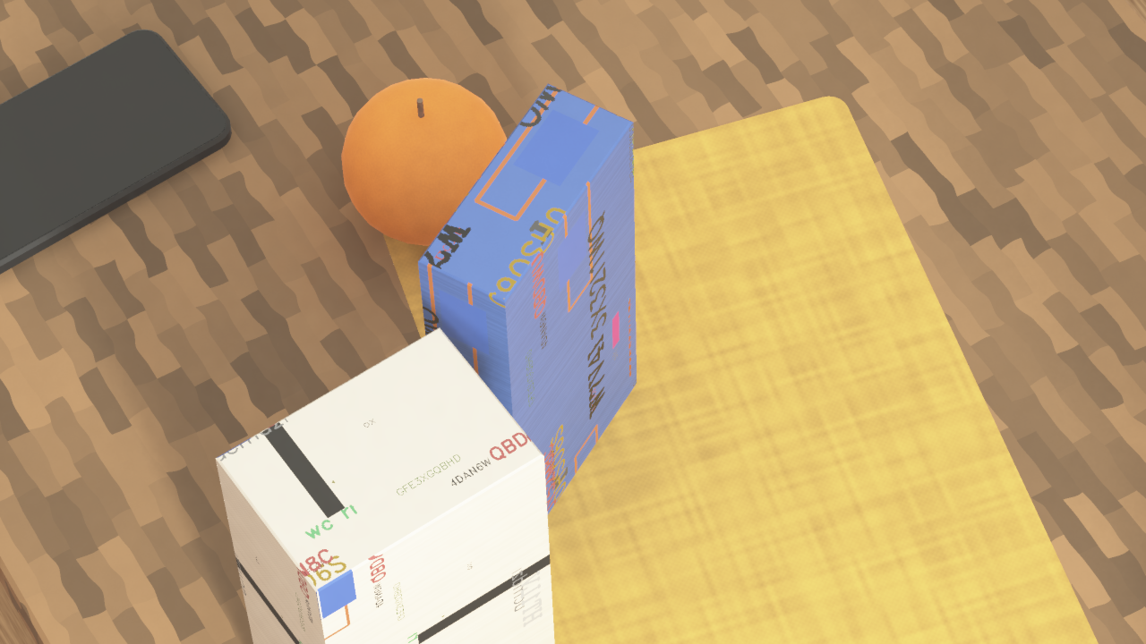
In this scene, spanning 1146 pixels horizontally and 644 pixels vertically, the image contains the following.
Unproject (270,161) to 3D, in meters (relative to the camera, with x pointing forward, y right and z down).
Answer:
(1.506, -0.128, -0.068)

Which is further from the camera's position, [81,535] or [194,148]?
[194,148]

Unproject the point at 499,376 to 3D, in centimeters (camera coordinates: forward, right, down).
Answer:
(129.4, -2.7, 2.0)

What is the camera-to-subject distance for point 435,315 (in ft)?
4.212

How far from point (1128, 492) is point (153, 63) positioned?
17.88 inches

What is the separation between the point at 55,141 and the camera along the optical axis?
1504mm

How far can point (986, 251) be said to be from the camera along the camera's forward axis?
4.832 ft

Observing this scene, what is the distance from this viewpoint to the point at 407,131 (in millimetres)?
1435

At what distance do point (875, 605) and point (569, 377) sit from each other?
0.151m

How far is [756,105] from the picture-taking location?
1517 mm

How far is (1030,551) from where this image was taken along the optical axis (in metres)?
1.394

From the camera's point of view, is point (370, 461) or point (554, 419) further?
point (554, 419)

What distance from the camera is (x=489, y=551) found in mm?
1252

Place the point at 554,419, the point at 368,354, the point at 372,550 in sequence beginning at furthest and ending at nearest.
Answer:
the point at 368,354 > the point at 554,419 > the point at 372,550

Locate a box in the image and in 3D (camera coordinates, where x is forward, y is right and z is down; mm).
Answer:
(546, 277), at (1279, -10, -16)

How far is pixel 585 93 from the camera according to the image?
1523mm

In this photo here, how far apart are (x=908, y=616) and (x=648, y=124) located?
25.9 cm

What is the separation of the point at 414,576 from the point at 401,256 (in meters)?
0.273
